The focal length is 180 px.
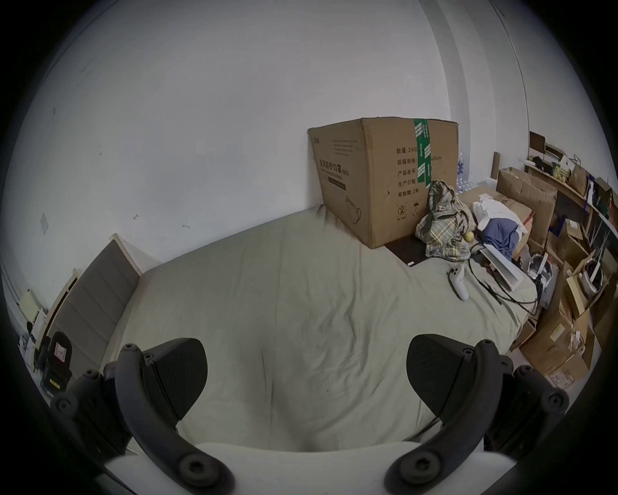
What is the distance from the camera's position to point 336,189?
90.3 cm

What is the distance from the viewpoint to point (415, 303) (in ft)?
1.572

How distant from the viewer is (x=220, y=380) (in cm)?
38.9

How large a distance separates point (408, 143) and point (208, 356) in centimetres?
98.1

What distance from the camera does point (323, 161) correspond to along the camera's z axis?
3.007ft

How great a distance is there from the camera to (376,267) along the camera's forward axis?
2.089ft

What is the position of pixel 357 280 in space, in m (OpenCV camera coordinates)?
(0.166, 0.110, 0.609)

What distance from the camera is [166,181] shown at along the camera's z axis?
83.6cm

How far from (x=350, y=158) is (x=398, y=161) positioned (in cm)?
18.4

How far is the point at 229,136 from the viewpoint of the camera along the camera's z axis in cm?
83.5

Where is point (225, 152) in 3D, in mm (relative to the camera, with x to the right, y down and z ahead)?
(-474, -540, 879)

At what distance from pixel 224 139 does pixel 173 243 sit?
30.15 inches

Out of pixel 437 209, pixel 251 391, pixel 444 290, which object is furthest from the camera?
pixel 437 209

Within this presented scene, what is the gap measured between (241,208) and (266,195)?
17.8 centimetres

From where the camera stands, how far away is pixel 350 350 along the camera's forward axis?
41.8 cm

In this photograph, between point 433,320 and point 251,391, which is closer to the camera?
point 251,391

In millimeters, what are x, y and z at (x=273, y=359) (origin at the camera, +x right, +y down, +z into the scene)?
(-97, 303, 432)

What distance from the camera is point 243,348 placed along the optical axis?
1.544 ft

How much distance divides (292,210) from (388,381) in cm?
106.8

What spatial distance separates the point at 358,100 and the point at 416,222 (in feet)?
2.826

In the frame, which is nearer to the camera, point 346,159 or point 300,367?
point 300,367

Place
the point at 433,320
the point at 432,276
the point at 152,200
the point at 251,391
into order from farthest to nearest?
the point at 152,200 > the point at 432,276 > the point at 433,320 > the point at 251,391

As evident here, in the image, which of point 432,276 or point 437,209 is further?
point 437,209
